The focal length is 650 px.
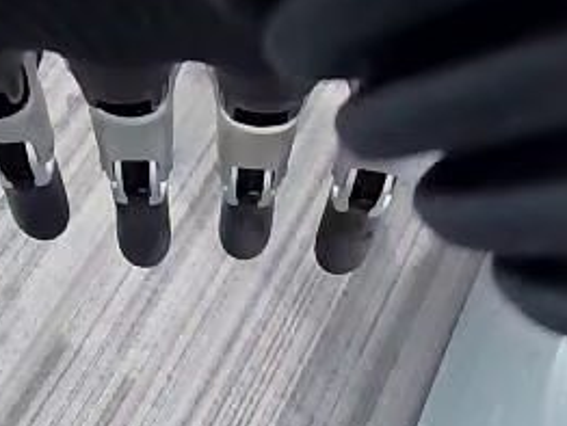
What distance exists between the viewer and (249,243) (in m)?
0.169

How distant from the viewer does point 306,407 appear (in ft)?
2.107

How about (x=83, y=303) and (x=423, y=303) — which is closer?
(x=83, y=303)

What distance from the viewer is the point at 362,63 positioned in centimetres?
5.4

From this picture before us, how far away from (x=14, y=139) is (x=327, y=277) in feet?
1.969

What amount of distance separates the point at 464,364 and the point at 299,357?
16.7 centimetres

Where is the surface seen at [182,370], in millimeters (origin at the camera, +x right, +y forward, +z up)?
(-98, 613, -152)

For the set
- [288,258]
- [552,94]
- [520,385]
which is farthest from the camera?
[288,258]

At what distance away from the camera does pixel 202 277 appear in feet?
2.183

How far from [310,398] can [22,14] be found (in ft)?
2.014

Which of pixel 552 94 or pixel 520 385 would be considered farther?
pixel 520 385

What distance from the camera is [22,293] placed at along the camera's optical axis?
1.944 feet

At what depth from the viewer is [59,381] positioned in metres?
0.567

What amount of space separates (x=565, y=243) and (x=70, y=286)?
1.989 ft

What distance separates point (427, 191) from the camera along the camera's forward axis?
0.057 meters

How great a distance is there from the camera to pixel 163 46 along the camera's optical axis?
7.6 centimetres

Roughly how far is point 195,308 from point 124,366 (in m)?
0.095

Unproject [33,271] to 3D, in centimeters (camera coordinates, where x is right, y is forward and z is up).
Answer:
(-23.4, 60.5, -5.5)

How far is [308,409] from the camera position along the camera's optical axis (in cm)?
64.2

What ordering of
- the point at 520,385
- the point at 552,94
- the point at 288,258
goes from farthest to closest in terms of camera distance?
1. the point at 288,258
2. the point at 520,385
3. the point at 552,94

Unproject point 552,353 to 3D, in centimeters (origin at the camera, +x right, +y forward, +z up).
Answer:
(22.1, 53.0, -11.5)

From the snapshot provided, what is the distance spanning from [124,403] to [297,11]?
578mm
